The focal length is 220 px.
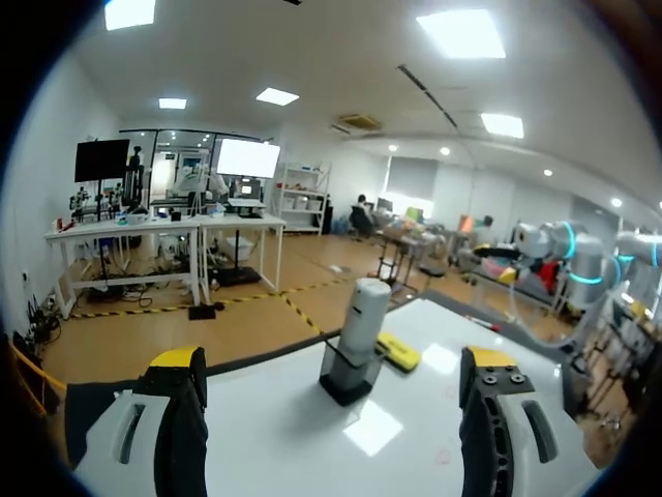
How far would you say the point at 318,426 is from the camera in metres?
0.242

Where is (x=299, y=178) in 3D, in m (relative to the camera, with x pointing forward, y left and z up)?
(4.893, 0.864, 1.832)

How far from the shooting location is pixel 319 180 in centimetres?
516.7

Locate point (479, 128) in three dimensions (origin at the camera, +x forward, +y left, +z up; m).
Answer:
(2.498, -2.283, 2.033)

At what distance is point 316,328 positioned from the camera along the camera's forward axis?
5.745 ft

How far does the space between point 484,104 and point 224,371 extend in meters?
3.264

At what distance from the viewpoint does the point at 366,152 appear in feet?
17.742

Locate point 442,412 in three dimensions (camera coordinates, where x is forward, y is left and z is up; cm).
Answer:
(27.4, -18.3, -26.9)

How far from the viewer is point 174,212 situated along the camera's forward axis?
1338 mm

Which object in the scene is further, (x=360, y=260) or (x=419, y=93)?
(x=360, y=260)

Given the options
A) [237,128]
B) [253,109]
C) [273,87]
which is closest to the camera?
[273,87]

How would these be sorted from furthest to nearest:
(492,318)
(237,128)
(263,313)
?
(237,128) → (263,313) → (492,318)

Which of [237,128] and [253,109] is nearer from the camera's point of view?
[253,109]

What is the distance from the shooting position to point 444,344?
1.573 ft

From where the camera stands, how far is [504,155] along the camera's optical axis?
2.843 m

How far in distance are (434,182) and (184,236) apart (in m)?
5.168

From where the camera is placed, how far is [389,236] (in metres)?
2.259

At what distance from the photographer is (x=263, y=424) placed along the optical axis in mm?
226

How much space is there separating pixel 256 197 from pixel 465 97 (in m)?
2.809

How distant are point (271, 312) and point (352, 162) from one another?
4668 mm

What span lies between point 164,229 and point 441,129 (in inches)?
167.03

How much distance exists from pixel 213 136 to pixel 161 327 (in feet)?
16.266

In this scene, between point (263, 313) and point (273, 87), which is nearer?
point (263, 313)
